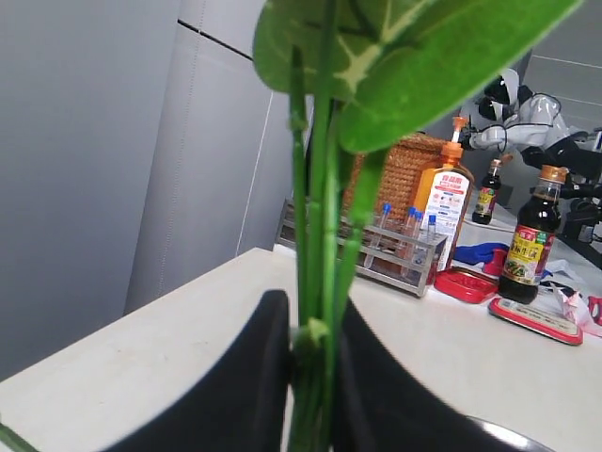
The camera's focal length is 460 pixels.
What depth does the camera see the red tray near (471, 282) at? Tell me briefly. The red tray near (471, 282) sits 82.4 cm from the camera.
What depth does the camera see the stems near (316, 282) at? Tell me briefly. The stems near (316, 282) sits 9.9 cm from the camera.
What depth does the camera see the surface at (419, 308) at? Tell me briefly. The surface at (419, 308) sits 69.1 cm from the camera.
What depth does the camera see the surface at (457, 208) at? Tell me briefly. The surface at (457, 208) sits 83.0 cm from the camera.
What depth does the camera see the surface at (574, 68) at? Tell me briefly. The surface at (574, 68) sits 329.3 cm from the camera.
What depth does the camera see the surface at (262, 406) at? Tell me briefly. The surface at (262, 406) sits 7.0 cm from the camera.
